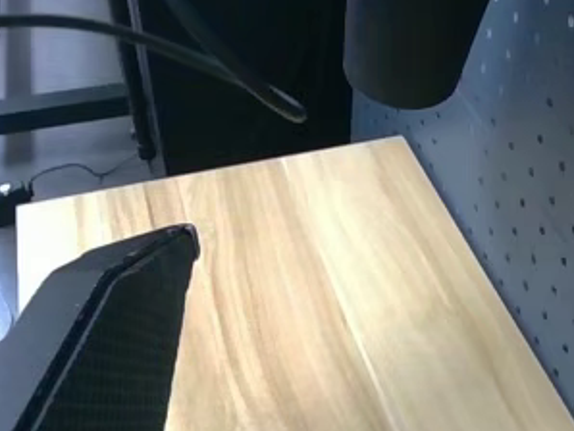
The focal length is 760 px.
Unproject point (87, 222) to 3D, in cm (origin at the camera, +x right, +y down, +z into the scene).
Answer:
(-13.8, 0.4, 55.7)

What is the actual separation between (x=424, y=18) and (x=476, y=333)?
22.7 cm

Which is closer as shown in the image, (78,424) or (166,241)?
(78,424)

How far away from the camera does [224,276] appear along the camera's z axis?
51.8 centimetres

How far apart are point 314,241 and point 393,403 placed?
141 millimetres

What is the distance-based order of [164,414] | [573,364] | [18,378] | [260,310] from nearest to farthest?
1. [18,378]
2. [164,414]
3. [573,364]
4. [260,310]

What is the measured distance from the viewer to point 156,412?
9.3 cm

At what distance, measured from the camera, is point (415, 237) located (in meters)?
0.542

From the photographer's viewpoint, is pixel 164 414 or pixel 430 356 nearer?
pixel 164 414

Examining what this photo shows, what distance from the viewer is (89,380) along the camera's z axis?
0.076m

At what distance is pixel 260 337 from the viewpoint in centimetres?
47.9

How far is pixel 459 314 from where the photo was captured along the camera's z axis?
0.488m

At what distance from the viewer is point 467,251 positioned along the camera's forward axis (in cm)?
52.9

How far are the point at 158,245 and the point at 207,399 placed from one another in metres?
0.367

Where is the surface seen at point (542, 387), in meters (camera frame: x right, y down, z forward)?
(0.152, 0.103, 0.444)

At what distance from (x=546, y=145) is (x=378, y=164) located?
0.733 ft

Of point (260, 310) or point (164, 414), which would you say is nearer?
point (164, 414)

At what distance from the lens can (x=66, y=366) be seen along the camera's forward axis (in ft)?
0.239

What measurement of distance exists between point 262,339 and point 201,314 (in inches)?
1.74

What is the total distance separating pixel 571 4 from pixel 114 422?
1.048 feet

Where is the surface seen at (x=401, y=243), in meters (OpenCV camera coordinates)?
(0.082, 0.019, 0.537)

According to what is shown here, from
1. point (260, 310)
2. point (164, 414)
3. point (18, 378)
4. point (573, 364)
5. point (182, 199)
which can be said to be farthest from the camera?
point (182, 199)

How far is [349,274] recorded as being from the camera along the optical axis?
51.8 cm
